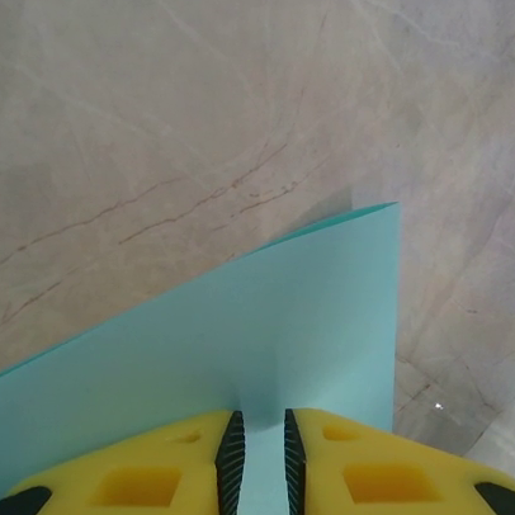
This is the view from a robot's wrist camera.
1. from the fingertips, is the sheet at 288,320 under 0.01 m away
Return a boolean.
false
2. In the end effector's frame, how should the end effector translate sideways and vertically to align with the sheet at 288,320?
right by 0.005 m and up by 0.021 m
